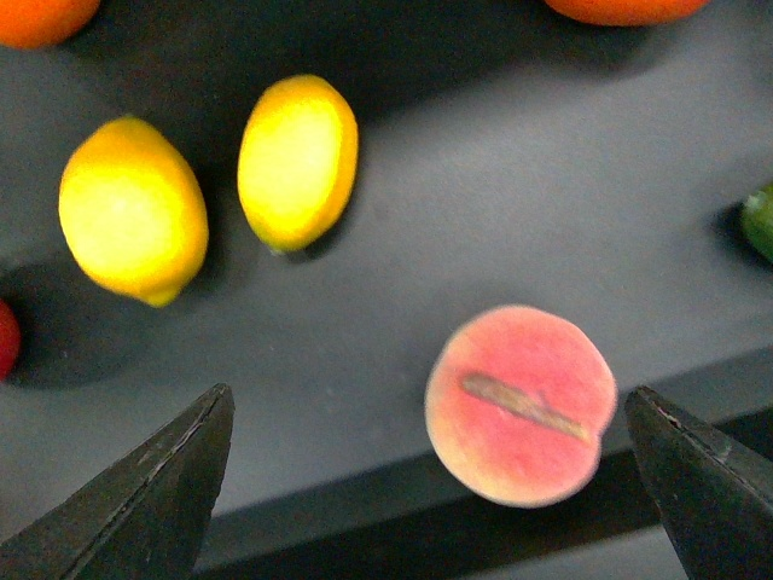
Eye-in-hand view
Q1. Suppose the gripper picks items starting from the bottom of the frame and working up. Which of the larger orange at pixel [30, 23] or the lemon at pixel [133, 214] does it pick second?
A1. the larger orange

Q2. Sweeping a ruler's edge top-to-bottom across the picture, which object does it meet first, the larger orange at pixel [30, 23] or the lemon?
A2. the larger orange

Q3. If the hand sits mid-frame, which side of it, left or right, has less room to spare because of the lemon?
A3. left

